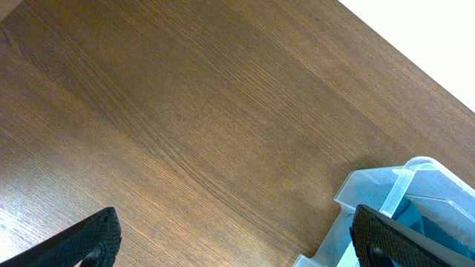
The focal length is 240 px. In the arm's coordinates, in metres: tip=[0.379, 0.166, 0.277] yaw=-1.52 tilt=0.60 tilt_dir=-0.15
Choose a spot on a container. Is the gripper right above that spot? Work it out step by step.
Container: pixel (421, 182)
Going straight down, the gripper lands at: (212, 178)
Offset right in the image ≈ 0.274 m
Offset up in the image ≈ 0.000 m
Image right, in the arm's axes = (cos(yaw), sin(yaw)) = (cos(-1.52), sin(-1.52)) = (0.051, -0.999)
Image up, in the arm's axes = (-sin(yaw), cos(yaw)) = (0.999, 0.051)
Move = offset right × image right + offset up × image up = 0.274 × (0.051, -0.999) + 0.000 × (0.999, 0.051) = (0.014, -0.274) m
Target = tip + move = (0.379, 0.166) + (0.014, -0.274) = (0.393, -0.108) m
Length of the move = √(0.014² + (-0.274)²) = 0.274 m
Lined up (within 0.02 m)? 0.274 ≥ 0.02, so no
